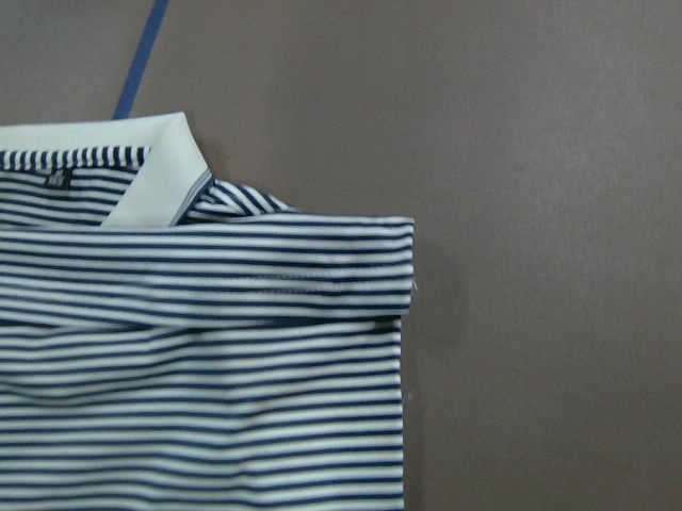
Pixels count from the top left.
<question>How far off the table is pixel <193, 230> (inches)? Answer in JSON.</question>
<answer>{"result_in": 0.6}</answer>
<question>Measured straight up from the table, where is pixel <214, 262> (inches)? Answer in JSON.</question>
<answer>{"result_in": 0.6}</answer>
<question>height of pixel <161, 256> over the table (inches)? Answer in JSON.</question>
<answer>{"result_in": 0.6}</answer>
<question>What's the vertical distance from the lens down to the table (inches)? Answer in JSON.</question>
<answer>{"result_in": 9.0}</answer>
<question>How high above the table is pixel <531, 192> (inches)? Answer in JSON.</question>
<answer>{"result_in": 0.0}</answer>
